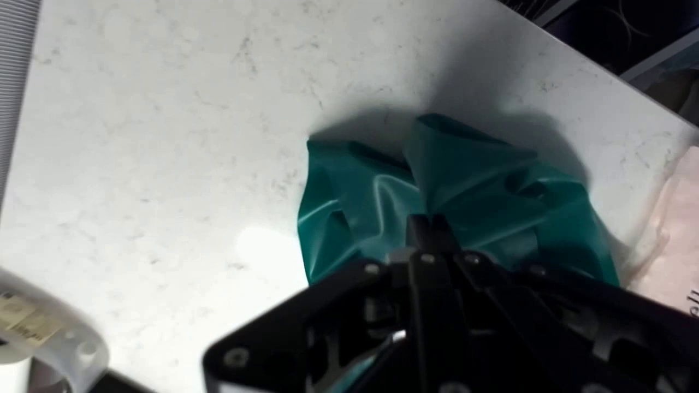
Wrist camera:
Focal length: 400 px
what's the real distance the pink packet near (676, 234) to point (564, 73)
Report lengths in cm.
Approximately 13.3 cm
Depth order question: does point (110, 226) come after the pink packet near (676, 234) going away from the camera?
Yes
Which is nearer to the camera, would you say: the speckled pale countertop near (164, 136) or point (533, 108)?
Point (533, 108)
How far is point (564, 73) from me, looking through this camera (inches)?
Approximately 9.7 in
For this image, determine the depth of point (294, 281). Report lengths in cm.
Approximately 33.5 cm
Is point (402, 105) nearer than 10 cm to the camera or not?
No
